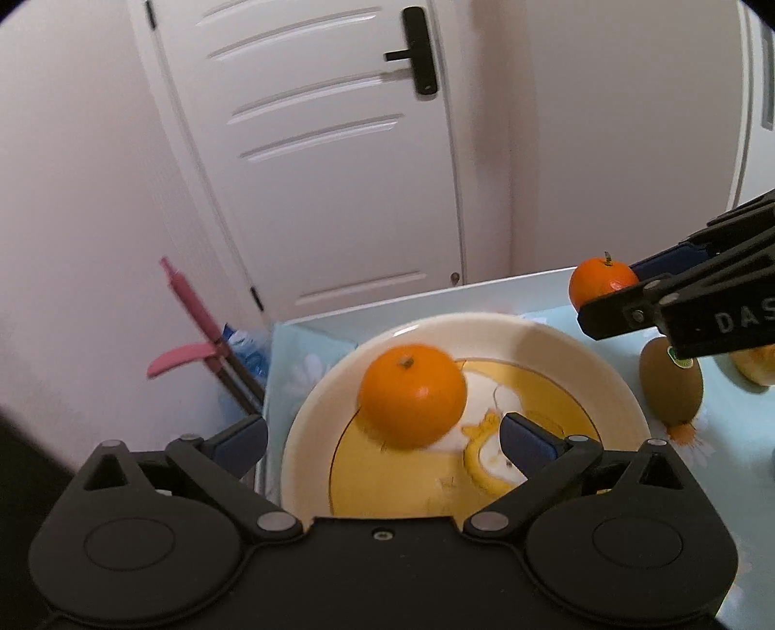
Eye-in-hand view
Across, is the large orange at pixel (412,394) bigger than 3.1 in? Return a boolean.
false
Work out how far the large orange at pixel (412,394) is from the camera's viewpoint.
7.2 in
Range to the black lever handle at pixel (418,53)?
29.9 in
